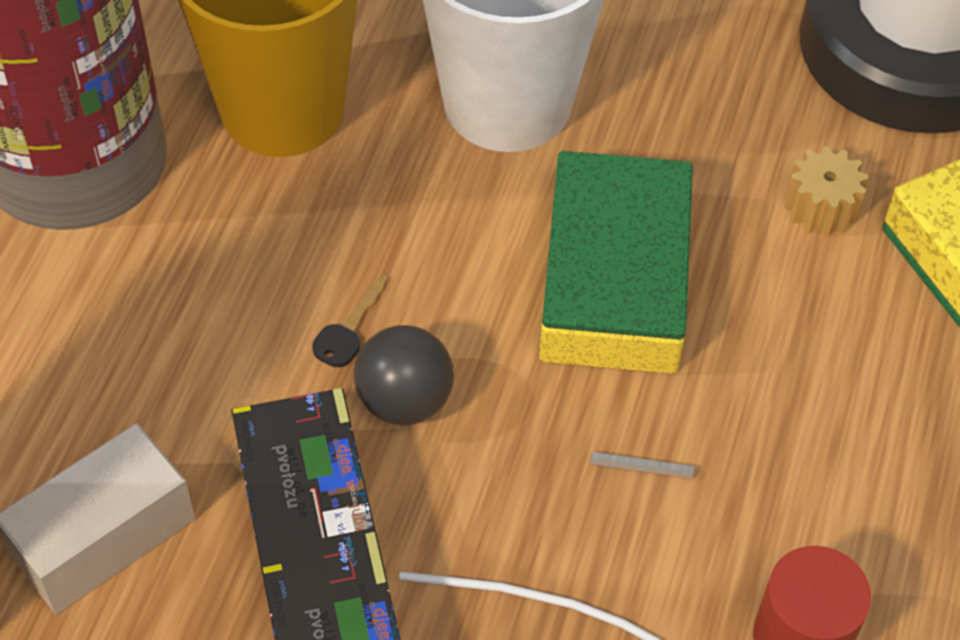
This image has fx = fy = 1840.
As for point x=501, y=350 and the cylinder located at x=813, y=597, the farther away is point x=501, y=350.
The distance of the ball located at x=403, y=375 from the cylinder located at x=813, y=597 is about 18.9 cm.
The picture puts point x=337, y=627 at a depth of 70.2 cm.
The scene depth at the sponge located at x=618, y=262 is 80.2 cm.
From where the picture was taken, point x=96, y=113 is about 79.3 cm away.
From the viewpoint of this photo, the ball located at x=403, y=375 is 76.1 cm away.
